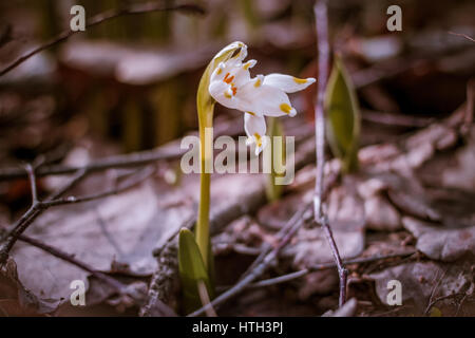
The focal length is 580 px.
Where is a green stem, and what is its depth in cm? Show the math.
Location: (205, 185)
Edges: (205, 265), (211, 105)
Size in the image = √((211 - 205)² + (265 - 105)²) = 160 px
Actual size ≈ 5.8 cm
Distance = focal length · actual size / size in the image = 580 · 5.8 / 160 = 21.0 cm
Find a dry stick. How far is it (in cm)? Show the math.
Location: (323, 267)
Edges: (249, 286), (412, 250)
Size in the image = √((412 - 249)² + (286 - 250)²) = 167 px
Actual size ≈ 6.1 cm
Distance = focal length · actual size / size in the image = 580 · 6.1 / 167 = 21.2 cm
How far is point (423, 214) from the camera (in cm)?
24.0
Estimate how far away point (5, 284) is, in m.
0.197
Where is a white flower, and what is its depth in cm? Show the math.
Location: (253, 94)
Edges: (215, 69), (291, 116)
Size in the image = √((291 - 215)² + (116 - 69)²) = 89 px
Actual size ≈ 3.0 cm
Distance = focal length · actual size / size in the image = 580 · 3.0 / 89 = 19.6 cm
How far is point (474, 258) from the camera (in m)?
0.207
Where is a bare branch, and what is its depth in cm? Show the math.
Location: (263, 264)
Edges: (189, 316), (310, 209)
Size in the image = √((310 - 189)² + (316 - 209)²) = 162 px
Actual size ≈ 6.2 cm
Distance = focal length · actual size / size in the image = 580 · 6.2 / 162 = 22.2 cm
